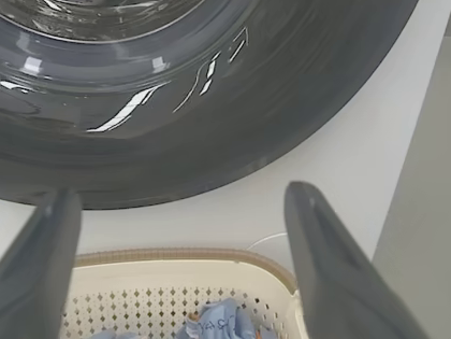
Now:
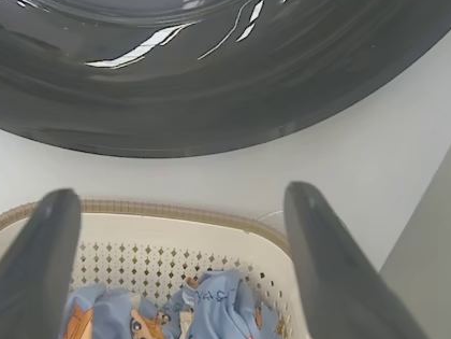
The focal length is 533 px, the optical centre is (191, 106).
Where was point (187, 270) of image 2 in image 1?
[187, 307]
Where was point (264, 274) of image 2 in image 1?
[259, 300]
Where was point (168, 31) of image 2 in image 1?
[145, 92]
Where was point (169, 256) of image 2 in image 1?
[168, 296]
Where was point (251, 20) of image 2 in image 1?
[208, 77]
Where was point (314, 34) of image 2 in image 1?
[269, 79]
